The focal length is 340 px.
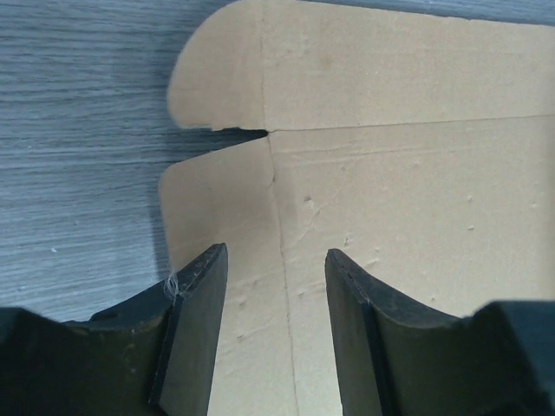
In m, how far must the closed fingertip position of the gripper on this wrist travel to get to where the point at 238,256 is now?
0.044

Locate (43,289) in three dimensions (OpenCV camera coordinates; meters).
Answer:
(-0.116, 0.040, 0.166)

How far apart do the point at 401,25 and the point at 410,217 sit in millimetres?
121

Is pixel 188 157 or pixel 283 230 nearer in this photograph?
pixel 188 157

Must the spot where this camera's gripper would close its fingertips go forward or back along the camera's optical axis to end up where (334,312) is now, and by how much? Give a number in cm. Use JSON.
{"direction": "back", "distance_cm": 2.8}

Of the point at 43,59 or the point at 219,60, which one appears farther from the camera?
the point at 219,60

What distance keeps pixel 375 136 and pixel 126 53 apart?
14.0cm

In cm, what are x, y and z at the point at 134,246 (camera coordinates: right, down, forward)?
(-7.5, 1.9, 17.8)

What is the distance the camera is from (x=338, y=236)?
211 mm

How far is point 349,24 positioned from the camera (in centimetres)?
18.3

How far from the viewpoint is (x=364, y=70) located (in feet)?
0.632

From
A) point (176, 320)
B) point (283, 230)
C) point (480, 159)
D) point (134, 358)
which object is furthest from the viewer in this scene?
point (480, 159)

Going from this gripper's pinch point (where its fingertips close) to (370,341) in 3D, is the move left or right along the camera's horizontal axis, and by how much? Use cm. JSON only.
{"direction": "right", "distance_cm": 2.3}

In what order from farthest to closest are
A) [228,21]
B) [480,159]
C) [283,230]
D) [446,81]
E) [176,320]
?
[480,159] → [446,81] → [283,230] → [228,21] → [176,320]

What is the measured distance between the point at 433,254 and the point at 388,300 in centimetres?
18.5

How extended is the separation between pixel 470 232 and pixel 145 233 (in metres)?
0.238

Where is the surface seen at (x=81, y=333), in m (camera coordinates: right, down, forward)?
(-0.026, 0.016, 0.045)

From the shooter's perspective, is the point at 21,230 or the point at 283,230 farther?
the point at 283,230

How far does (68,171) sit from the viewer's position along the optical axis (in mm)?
154

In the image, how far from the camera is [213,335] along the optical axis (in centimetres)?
12.0

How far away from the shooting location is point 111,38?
14.4 centimetres

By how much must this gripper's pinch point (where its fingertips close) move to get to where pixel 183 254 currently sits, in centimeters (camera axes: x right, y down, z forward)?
(-4.8, 0.7, 3.2)

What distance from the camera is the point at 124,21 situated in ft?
0.473

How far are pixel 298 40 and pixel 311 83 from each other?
0.022 metres

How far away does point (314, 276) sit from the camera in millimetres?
210

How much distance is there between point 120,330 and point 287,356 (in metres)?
0.183

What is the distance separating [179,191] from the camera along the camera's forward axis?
0.173 m
